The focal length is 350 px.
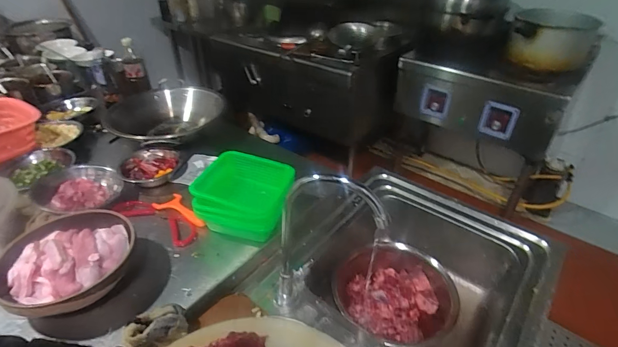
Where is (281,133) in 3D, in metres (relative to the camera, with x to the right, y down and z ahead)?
(-0.186, -0.271, 2.405)

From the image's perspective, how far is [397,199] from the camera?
39.15 inches

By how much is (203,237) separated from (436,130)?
1.677m

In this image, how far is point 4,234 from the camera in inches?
28.89

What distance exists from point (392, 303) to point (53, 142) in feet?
3.426

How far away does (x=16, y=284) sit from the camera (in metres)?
0.590

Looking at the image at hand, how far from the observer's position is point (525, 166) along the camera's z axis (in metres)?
1.993

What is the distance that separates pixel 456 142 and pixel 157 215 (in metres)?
1.813

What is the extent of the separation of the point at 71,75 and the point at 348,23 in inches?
59.23

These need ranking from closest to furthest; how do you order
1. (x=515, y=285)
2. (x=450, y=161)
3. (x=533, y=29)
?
(x=515, y=285), (x=533, y=29), (x=450, y=161)

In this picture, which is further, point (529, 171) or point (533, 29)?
point (529, 171)

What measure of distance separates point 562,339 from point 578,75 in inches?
47.55

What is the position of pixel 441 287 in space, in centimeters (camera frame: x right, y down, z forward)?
(30.3, 26.0, 80.7)

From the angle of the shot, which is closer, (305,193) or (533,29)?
(305,193)

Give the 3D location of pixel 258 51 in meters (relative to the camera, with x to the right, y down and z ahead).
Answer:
(-0.298, -0.715, 2.067)

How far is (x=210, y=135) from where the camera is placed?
3.687 ft

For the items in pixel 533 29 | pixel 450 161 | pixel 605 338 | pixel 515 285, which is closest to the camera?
pixel 515 285

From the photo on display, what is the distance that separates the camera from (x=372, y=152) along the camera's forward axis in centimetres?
264.1

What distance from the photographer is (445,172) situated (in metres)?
2.402

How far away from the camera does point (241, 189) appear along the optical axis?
2.702 ft

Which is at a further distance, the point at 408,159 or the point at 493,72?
the point at 408,159

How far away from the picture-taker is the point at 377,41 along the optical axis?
2.246 metres

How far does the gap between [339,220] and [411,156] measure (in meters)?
1.808
